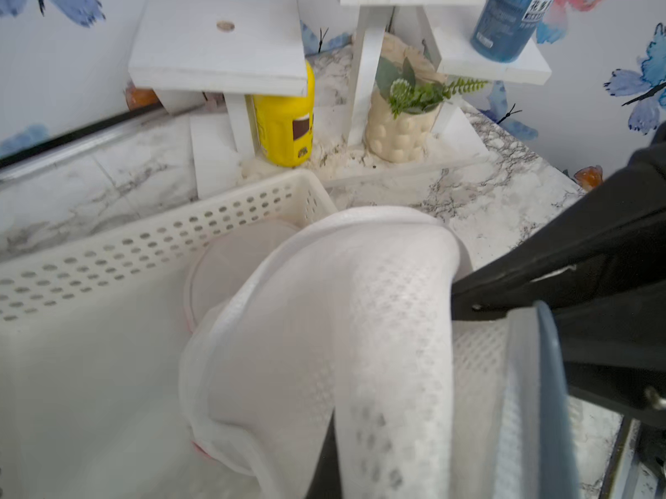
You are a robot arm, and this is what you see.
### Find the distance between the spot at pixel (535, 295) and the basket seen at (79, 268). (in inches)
13.7

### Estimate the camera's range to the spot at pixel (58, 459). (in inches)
9.8

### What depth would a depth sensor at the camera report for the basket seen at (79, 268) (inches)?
10.7

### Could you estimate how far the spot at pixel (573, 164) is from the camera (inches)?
21.0

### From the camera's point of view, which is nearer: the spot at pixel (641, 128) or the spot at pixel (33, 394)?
spot at pixel (33, 394)

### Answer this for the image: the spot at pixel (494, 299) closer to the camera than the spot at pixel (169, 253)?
Yep.

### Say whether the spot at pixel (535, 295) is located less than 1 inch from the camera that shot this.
Nope.

